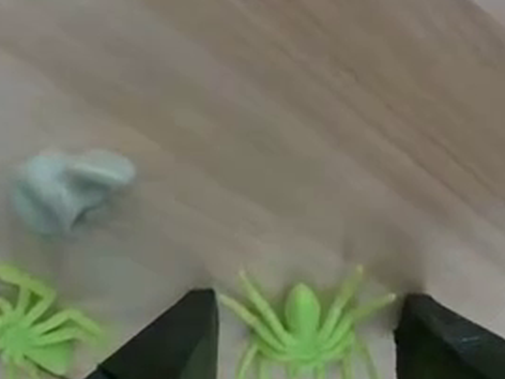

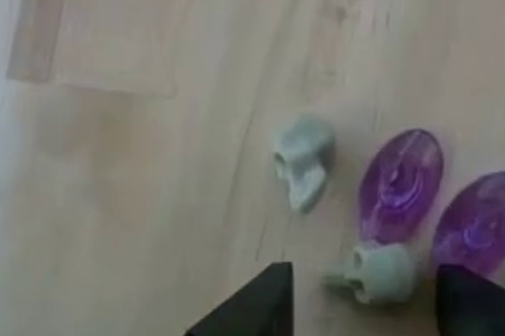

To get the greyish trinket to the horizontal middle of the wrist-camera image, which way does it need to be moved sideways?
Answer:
left
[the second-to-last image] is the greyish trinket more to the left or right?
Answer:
left
